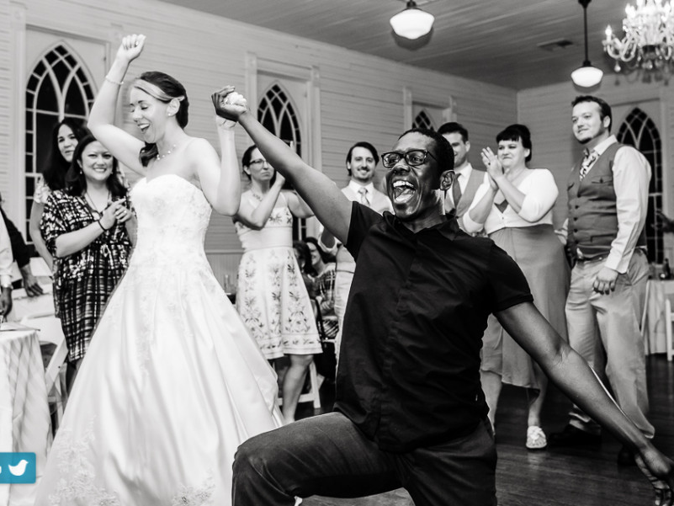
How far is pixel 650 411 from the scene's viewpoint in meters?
5.31

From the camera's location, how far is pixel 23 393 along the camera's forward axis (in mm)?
3117

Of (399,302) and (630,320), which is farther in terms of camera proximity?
(630,320)

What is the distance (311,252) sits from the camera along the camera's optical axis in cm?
751

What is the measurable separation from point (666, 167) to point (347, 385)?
34.5 ft

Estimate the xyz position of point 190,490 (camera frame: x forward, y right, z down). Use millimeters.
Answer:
(2525, -477, 774)

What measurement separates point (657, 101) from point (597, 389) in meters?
10.7

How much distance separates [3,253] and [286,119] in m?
5.46

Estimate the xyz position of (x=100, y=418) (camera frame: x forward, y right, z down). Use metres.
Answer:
(2.69, -0.82, 0.57)

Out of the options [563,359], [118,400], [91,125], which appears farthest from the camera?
[91,125]

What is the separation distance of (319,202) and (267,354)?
106 inches

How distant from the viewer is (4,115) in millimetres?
6989

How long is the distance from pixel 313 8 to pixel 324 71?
1.46 meters

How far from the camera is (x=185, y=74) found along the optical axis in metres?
8.30

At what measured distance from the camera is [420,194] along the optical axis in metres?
1.99

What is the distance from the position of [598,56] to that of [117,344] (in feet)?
30.7

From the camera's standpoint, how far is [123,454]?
2627 mm

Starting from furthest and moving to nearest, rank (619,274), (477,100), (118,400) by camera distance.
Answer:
(477,100)
(619,274)
(118,400)

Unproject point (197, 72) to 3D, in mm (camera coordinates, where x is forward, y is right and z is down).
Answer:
(8412, -1517, -1956)

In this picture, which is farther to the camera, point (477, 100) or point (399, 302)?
point (477, 100)

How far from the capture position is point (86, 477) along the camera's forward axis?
2629 millimetres

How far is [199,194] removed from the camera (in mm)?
3042
